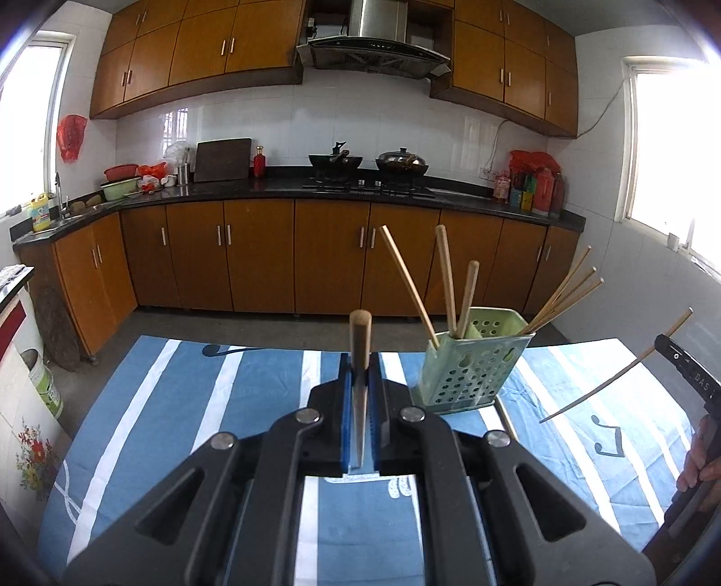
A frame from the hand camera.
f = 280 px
> What distance is the striped blue worktop at column 180, row 406 from the camera at, in centimeters?
30 cm
> What distance is the pale green perforated holder at column 469, row 365 from the camera at, in centimeters?
31 cm
> What distance is the surface at column 422, row 415 from the camera at, in centimeters?
8 cm
> What distance is the surface at column 292, row 79 from the camera at, in centimeters?
130 cm
> What distance is the surface at column 206, row 106 from the camera at, in centimeters?
139 cm
